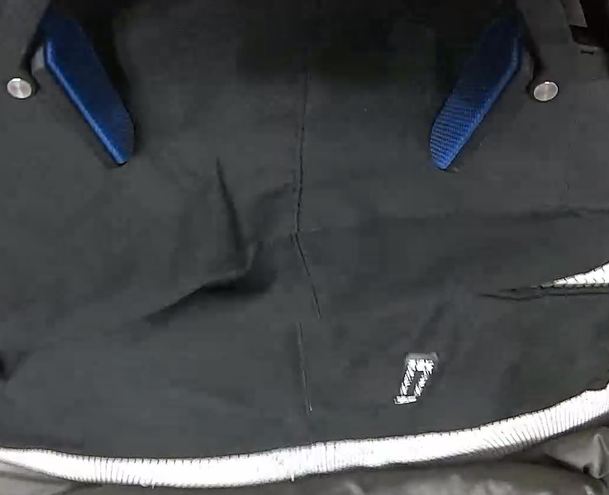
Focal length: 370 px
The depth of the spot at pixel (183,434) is 27.1 centimeters.
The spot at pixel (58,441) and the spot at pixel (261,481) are 27.4 centimeters apart.
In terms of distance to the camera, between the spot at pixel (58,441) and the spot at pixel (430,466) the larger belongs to the spot at pixel (430,466).
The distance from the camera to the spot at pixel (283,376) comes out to 21.8 centimeters.
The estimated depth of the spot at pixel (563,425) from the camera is 43.1 centimeters.
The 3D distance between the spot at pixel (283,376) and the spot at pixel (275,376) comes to 0.6 centimeters.
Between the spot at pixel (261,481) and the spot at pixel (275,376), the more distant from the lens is the spot at pixel (261,481).
